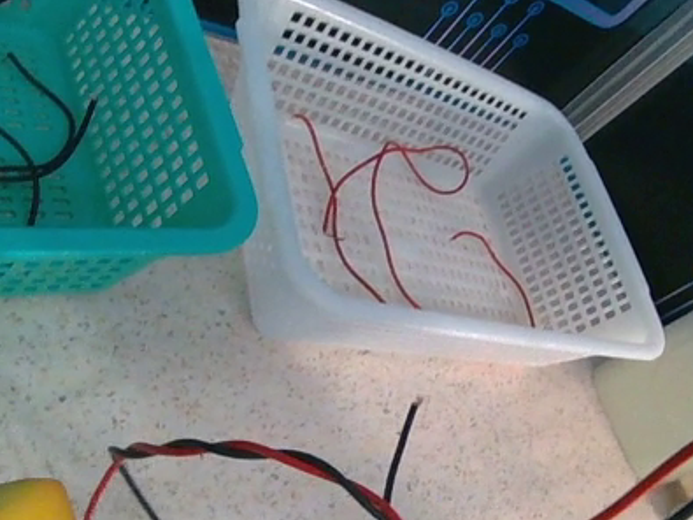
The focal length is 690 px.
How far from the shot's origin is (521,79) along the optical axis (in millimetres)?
787

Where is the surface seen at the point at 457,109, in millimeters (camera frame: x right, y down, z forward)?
(97, -131, 595)

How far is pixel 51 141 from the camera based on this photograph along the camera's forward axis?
0.423 m

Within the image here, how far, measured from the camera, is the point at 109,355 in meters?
0.377

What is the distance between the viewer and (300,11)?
1.595ft

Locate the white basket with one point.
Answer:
(576, 324)

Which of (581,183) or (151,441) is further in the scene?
(581,183)

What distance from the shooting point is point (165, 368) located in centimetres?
39.1

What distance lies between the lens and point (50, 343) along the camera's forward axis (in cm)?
36.2

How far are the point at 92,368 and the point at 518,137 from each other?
0.434 m

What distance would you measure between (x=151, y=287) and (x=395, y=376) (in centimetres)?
17.9

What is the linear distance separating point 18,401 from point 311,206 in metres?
0.249

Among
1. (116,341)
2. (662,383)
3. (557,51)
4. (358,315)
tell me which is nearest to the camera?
(358,315)

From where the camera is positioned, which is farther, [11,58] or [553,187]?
[553,187]

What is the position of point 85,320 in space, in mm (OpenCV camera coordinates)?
(-140, 33, 379)

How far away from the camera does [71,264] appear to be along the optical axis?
321 millimetres

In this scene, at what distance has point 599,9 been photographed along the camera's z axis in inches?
28.14

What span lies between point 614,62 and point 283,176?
589 millimetres
